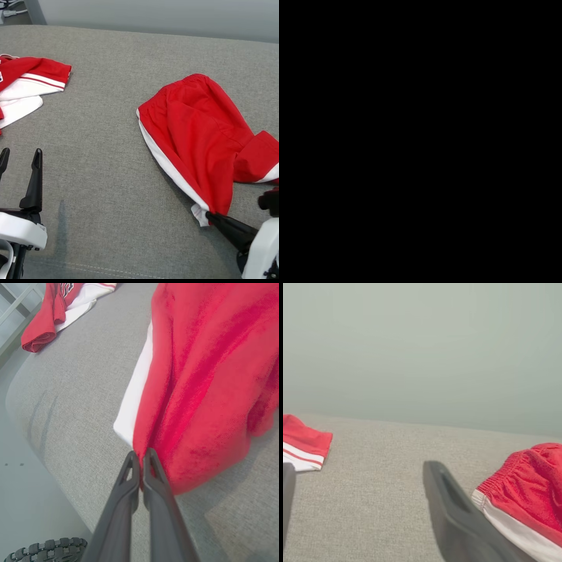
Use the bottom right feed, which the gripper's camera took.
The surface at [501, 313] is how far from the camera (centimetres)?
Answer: 74.5
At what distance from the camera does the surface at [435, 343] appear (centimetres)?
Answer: 75.7
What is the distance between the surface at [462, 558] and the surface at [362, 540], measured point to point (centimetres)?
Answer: 21.6
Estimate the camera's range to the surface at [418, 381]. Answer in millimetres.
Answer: 793
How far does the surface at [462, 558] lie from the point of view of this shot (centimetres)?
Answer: 7.4
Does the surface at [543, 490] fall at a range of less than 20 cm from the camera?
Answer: nope
